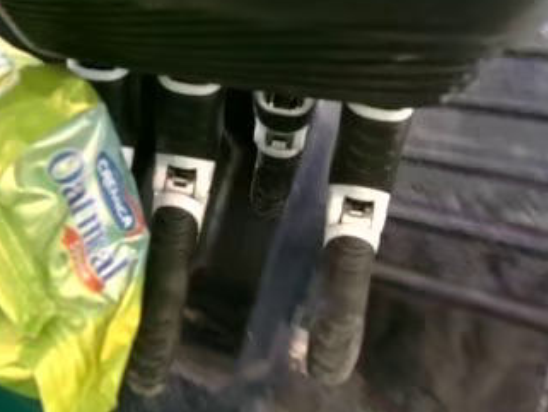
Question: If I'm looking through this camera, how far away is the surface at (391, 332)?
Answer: 6.9 inches

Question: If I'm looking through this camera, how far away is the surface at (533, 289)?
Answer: 6.1 inches

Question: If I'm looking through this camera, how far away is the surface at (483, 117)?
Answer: 6.8 inches

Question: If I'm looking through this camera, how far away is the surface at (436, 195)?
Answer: 6.9 inches

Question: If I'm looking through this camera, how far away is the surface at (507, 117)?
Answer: 6.7 inches

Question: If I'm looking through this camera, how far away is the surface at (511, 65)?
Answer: 6.8 inches

